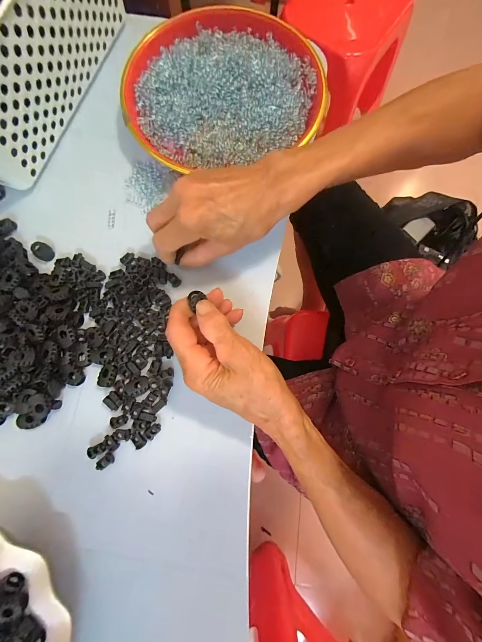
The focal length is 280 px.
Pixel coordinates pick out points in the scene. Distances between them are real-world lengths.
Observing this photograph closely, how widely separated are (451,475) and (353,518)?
90 millimetres

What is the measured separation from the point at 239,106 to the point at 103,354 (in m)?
0.303

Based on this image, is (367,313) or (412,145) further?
(367,313)

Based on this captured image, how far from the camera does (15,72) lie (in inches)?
9.93

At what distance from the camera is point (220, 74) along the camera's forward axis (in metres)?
0.313

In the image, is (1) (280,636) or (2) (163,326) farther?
(1) (280,636)

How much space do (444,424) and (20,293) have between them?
0.379m

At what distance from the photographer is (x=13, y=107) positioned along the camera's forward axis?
26.2 cm

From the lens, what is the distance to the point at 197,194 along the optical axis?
22.4 cm

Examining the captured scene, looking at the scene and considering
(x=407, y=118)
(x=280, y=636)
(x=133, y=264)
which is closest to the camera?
(x=407, y=118)

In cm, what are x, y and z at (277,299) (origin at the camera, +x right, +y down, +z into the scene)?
(13.0, -7.5, 101.8)

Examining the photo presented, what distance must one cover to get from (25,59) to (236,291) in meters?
0.279

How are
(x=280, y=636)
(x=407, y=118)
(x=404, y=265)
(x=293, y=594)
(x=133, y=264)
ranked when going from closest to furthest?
(x=407, y=118) → (x=133, y=264) → (x=404, y=265) → (x=280, y=636) → (x=293, y=594)

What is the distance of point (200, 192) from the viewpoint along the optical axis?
22.5cm

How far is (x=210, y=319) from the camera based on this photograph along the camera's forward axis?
22.3 cm

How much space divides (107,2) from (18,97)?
17.4cm

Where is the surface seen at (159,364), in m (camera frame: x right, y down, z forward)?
(-0.078, 0.042, 0.273)

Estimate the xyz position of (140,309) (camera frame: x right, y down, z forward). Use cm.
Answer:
(-10.1, -1.2, 28.5)

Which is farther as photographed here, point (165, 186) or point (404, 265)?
point (404, 265)

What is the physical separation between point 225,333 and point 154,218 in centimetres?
12.7

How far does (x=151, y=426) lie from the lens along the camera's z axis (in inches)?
10.21

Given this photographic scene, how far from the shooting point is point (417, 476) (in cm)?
22.0

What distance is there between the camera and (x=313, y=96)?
1.040 feet
